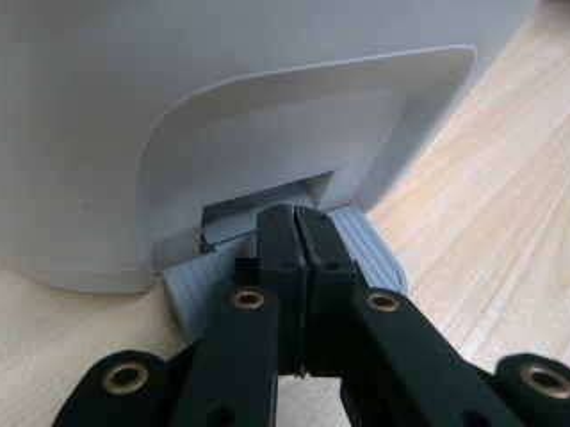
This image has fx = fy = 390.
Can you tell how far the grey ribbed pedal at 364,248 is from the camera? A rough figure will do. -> roughly 103 millimetres
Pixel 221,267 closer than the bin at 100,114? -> no
